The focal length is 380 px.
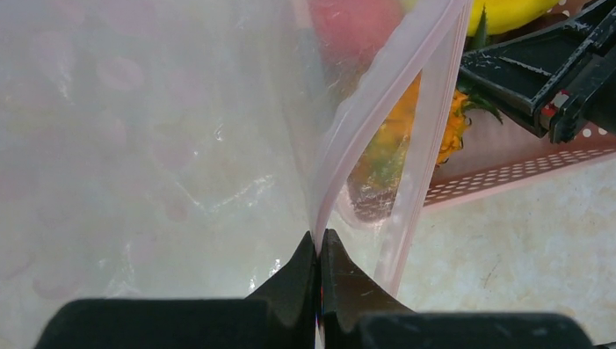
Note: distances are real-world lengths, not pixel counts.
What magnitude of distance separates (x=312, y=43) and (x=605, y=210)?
379 mm

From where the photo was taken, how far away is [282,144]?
1.105 ft

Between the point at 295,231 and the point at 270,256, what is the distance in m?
0.03

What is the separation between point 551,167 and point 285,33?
0.936ft

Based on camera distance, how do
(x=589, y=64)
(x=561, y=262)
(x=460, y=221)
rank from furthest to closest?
(x=561, y=262) → (x=460, y=221) → (x=589, y=64)

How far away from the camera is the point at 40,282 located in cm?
29.0

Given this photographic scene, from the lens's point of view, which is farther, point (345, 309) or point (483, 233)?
point (483, 233)

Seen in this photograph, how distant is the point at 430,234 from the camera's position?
14.42 inches

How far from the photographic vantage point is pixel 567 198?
406 mm

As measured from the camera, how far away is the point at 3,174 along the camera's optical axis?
0.29m

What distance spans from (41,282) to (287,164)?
0.21 m

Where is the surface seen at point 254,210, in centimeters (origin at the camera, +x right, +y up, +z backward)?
(-4.6, -3.1, -32.9)

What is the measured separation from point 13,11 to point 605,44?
1.362ft

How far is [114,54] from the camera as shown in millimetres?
309

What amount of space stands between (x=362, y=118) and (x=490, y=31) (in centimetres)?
25.5

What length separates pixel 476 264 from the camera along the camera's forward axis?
0.38 m

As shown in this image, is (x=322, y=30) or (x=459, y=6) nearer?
(x=459, y=6)

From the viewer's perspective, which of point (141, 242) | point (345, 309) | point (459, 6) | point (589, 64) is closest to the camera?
point (345, 309)

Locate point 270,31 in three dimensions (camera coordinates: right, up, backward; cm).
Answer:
(-3.3, 12.5, -33.8)

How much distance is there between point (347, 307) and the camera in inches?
3.00

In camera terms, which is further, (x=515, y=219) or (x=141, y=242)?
(x=515, y=219)

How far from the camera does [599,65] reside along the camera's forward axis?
23.2cm

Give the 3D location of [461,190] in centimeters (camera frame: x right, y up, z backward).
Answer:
(14.2, -1.5, -34.5)
